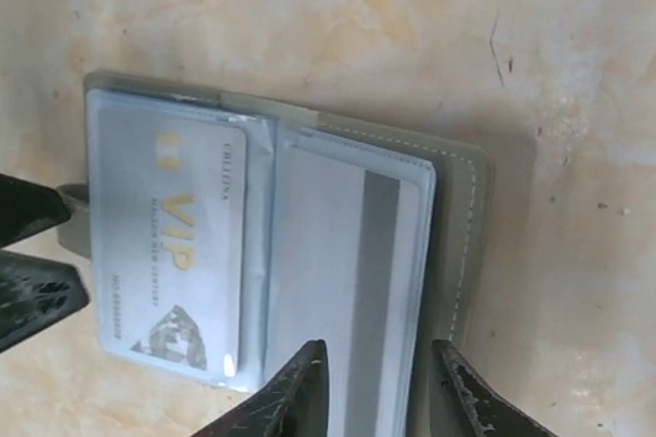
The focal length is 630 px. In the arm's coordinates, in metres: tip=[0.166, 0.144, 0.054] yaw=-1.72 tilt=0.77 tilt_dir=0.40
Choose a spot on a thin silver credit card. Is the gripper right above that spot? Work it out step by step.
Thin silver credit card: pixel (165, 149)
Spot straight below the gripper: (401, 334)
Gap right in the image ≈ -0.088 m
Gap up in the image ≈ 0.043 m
Image right, in the arm's axes = (cos(yaw), sin(yaw)) = (cos(-1.72), sin(-1.72)) = (-0.149, -0.989)
Image up, in the arm's axes = (-sin(yaw), cos(yaw)) = (0.989, -0.149)
Move = gap right × image right + gap up × image up = -0.088 × (-0.149, -0.989) + 0.043 × (0.989, -0.149) = (0.056, 0.081) m
New position = tip + move = (0.166, 0.144) + (0.056, 0.081) = (0.222, 0.225) m
Distance to move = √(0.056² + 0.081²) = 0.098 m
Lined up (within 0.02 m)? 0.098 ≥ 0.02, so no
